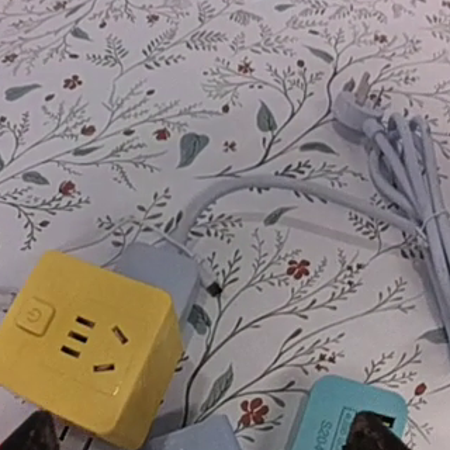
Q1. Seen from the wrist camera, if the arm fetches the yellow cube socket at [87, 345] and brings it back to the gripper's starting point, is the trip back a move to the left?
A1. no

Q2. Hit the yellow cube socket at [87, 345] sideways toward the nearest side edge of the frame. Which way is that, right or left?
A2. left

